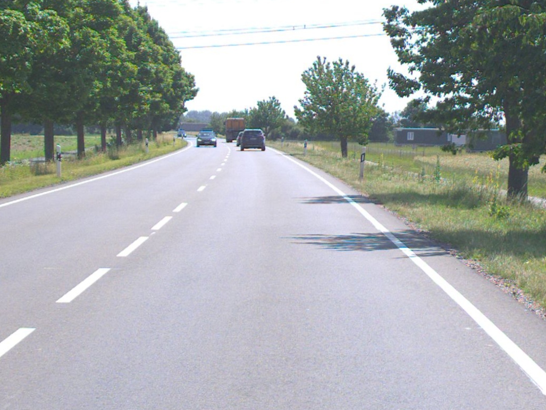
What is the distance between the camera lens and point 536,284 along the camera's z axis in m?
18.0

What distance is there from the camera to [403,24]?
144 feet

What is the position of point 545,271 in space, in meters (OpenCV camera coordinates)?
(2.90, 0.71, 19.35)

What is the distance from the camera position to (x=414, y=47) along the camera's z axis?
44.0 meters

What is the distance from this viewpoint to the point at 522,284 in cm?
1815

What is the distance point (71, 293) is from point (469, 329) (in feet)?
14.4

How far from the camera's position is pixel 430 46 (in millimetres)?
44363

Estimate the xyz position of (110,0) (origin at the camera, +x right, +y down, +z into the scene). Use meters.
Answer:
(-5.74, -7.20, 64.51)

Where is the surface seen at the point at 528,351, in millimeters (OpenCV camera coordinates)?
(1773, 1007, 12611)

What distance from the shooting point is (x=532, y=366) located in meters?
11.9

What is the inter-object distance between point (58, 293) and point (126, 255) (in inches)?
191

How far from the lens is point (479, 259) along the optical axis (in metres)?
21.6

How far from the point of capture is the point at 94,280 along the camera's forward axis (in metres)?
18.0

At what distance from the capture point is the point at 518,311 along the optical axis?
50.5 feet
